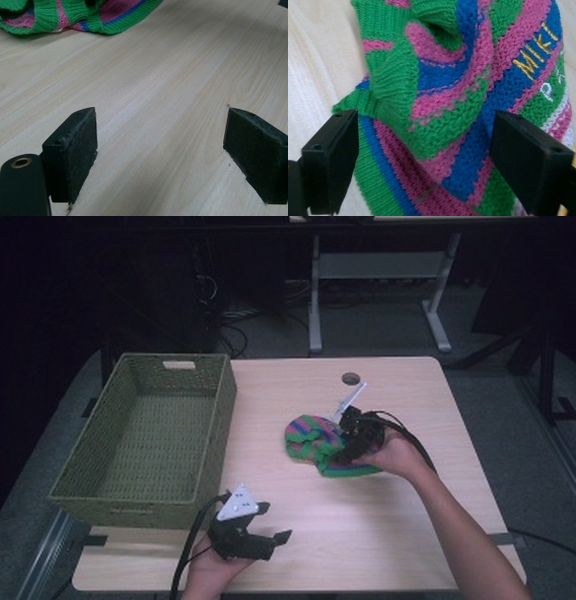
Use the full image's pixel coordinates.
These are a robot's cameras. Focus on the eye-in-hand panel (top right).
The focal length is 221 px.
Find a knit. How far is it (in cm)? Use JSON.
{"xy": [452, 112], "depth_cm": 8.3}
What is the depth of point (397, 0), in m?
0.142
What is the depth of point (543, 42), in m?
0.118
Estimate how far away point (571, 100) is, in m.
0.135
